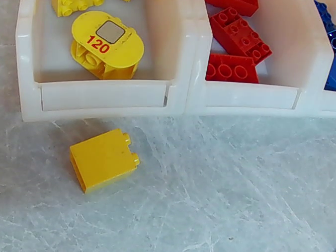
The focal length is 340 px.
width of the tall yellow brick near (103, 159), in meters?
0.042

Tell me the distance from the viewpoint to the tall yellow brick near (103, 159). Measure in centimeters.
23.0

